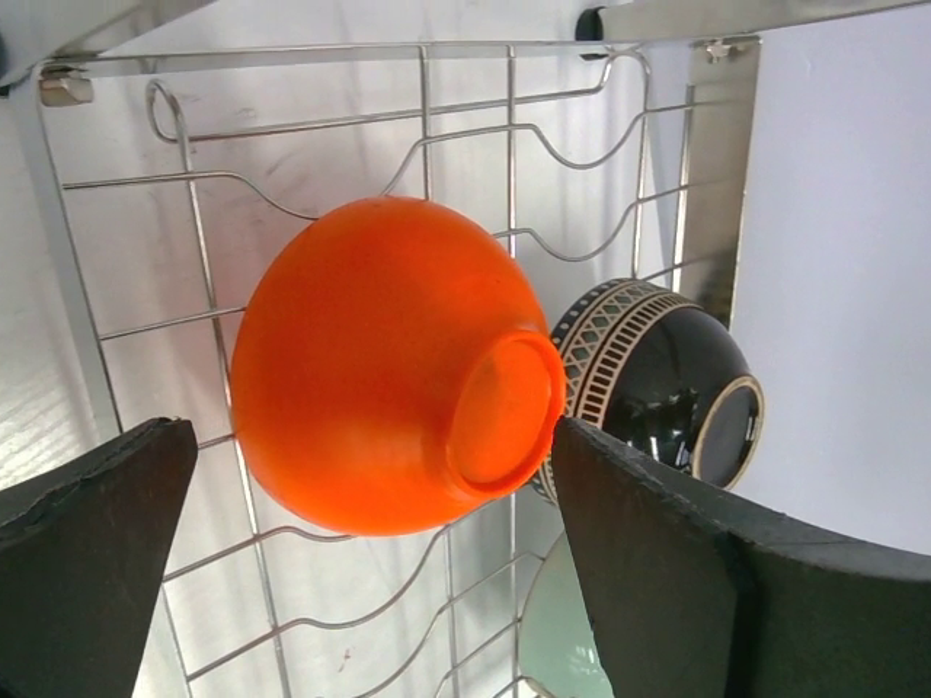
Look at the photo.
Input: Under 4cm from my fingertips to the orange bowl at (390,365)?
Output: yes
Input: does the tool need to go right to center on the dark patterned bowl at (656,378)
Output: yes
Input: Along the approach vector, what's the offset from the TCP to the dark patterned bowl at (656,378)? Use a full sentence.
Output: Along the tool axis, the dark patterned bowl at (656,378) sits beyond the tool tip by 70mm.
